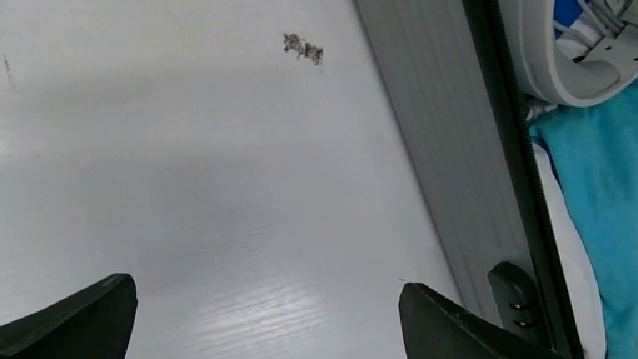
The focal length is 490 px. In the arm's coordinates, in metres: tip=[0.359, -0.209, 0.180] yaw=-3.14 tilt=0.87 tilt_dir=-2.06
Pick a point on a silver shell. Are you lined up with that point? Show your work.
Silver shell: pixel (423, 116)
Spot straight below the gripper: (141, 227)
Offset right in the picture ≈ 0.179 m
Offset up in the picture ≈ 0.070 m
Picture right, in the arm's axes = (cos(yaw), sin(yaw)) = (cos(-3.14), sin(-3.14)) = (-1.000, -0.002)
Picture up, in the arm's axes = (-sin(yaw), cos(yaw)) = (0.002, -1.000)
Move = offset right × picture right + offset up × picture up = 0.179 × (-1.000, -0.002) + 0.070 × (0.002, -1.000) = (-0.179, -0.070) m
New position = tip + move = (0.359, -0.209) + (-0.179, -0.070) = (0.180, -0.279) m
Distance to move = √((-0.179)² + (-0.070)²) = 0.192 m
Lined up (within 0.02 m)? 0.192 ≥ 0.02, so no
